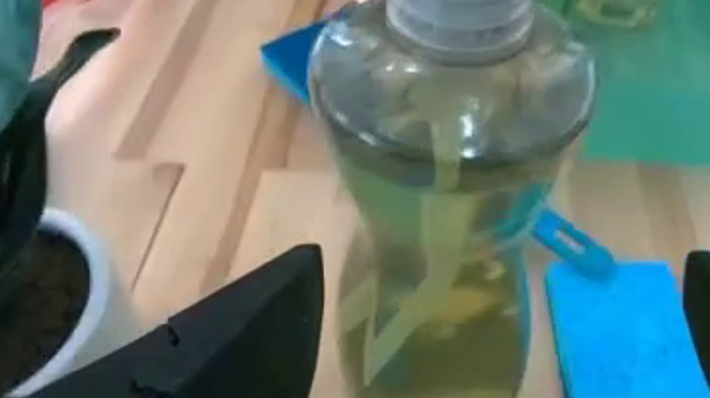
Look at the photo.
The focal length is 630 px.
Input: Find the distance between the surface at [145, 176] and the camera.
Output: ~37.3 centimetres.
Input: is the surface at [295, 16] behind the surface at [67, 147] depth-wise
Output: Yes.
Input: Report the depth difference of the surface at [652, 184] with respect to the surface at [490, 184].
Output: ~22.9 centimetres.
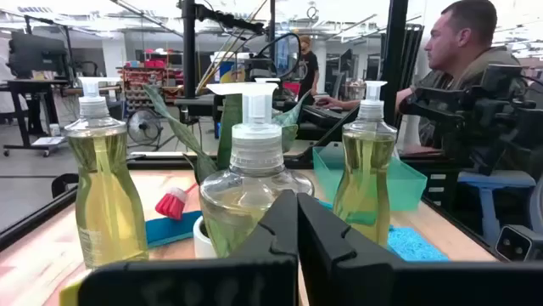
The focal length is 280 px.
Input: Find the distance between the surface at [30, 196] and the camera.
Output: ~201.5 centimetres.
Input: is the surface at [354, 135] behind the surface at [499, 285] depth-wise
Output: Yes.
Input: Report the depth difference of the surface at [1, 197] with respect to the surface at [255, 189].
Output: ~184.8 centimetres.
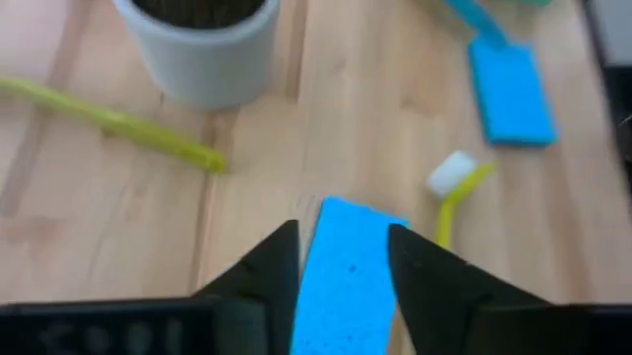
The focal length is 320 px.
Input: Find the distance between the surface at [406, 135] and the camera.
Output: ~25.9 centimetres.
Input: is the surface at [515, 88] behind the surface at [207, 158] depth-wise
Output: Yes.
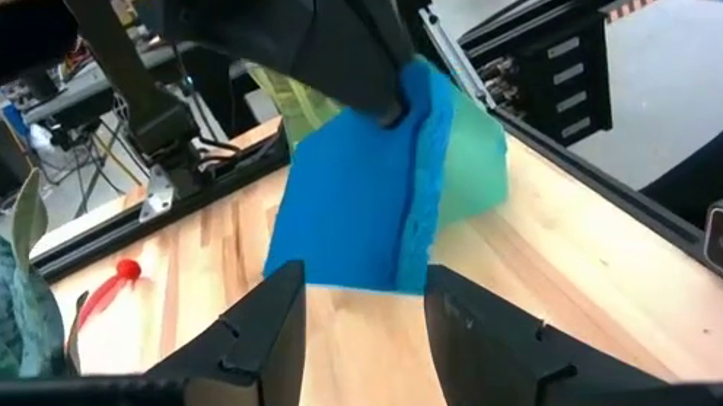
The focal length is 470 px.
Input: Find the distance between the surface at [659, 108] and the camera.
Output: ~181.1 centimetres.
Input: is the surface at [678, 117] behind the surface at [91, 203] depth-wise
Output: No.
